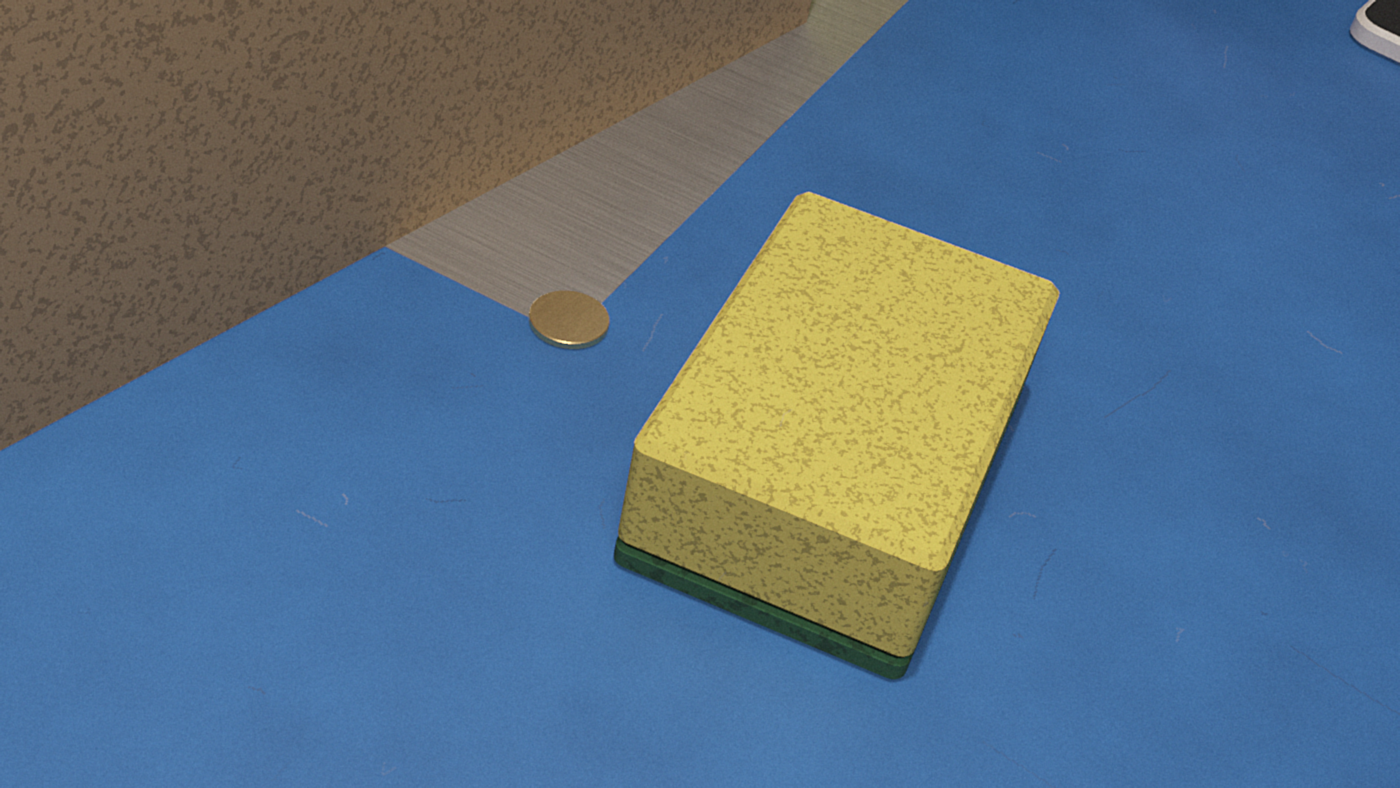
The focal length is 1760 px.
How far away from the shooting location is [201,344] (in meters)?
0.37

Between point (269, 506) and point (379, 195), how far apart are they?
8.4 cm

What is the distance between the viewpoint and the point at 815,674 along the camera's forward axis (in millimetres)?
334

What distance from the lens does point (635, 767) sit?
312mm

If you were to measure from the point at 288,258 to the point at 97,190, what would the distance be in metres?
0.06

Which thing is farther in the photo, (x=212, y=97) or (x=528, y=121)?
(x=528, y=121)

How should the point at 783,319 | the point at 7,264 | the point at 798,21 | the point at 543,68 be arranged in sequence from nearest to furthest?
the point at 7,264 < the point at 783,319 < the point at 543,68 < the point at 798,21

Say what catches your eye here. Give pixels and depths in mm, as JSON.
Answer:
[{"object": "coin", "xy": [569, 319], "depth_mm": 394}]

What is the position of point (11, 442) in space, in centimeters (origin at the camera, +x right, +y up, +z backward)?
(-13.4, -0.9, -34.4)

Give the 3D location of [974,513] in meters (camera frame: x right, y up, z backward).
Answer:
(0.058, -0.025, -0.373)

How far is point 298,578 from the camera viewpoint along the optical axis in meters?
0.33

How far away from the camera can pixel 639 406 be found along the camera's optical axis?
0.38 m

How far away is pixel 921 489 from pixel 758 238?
0.401 feet

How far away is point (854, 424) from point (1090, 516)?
0.07m

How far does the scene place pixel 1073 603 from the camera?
35.8 cm

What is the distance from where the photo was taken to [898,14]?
0.52 meters

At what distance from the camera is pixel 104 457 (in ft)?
1.13

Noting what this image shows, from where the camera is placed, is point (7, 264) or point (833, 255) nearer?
point (7, 264)
